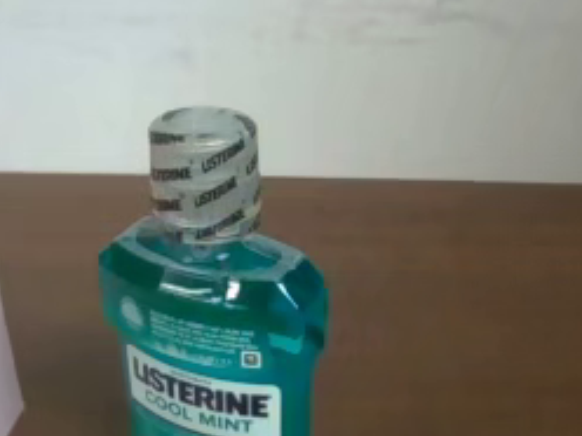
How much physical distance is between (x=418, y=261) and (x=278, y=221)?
0.11 m

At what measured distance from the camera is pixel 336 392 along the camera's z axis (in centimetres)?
38.4

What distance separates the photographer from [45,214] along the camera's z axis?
56.2 centimetres

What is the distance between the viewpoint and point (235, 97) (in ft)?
1.99

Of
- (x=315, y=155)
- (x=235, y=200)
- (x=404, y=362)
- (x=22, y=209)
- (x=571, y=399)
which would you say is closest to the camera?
(x=235, y=200)

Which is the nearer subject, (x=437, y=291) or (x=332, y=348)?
(x=332, y=348)

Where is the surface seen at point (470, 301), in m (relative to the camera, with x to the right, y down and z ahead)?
(0.111, 0.051, 0.463)

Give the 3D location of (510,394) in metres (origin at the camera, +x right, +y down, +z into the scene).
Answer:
(0.113, 0.091, 0.382)

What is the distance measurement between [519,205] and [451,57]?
0.412 ft

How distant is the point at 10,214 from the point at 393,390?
323mm

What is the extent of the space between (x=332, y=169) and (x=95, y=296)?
0.24 metres

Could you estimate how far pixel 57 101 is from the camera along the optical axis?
610 millimetres

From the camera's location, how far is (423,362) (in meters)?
0.41

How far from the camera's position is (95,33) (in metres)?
0.59

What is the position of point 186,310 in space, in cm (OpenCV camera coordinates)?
(-3.2, 2.8, 23.3)

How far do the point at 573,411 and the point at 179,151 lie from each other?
258 millimetres

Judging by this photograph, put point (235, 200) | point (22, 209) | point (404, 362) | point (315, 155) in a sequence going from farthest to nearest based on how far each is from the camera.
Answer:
point (315, 155) → point (22, 209) → point (404, 362) → point (235, 200)

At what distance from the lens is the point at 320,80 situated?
59.8 centimetres

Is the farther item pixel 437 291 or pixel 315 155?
pixel 315 155

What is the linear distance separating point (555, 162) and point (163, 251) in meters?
0.47

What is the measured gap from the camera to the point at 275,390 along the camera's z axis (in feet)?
0.79

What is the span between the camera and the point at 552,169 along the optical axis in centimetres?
62.5

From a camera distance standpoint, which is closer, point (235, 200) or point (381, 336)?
point (235, 200)
